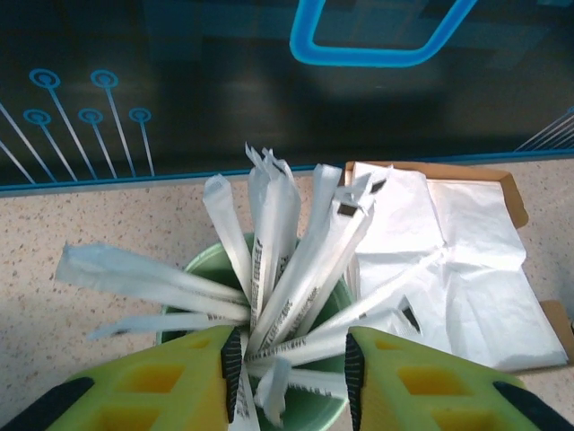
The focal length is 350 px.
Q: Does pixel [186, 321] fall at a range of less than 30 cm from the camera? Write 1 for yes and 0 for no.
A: 1
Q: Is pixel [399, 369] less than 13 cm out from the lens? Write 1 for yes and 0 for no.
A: 1
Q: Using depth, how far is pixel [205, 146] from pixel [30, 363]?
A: approximately 23.4 cm
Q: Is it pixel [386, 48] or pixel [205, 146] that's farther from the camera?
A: pixel [205, 146]
